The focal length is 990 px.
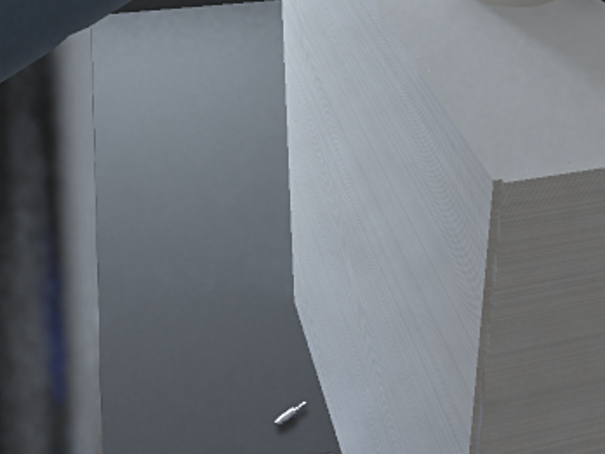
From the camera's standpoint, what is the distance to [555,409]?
0.482 m

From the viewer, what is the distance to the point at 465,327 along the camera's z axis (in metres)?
0.465

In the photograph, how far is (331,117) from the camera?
2.317 ft

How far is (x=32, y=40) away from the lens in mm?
304

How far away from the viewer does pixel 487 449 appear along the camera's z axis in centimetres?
48.7

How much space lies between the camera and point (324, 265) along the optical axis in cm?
82.8

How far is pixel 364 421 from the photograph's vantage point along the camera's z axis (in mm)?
754
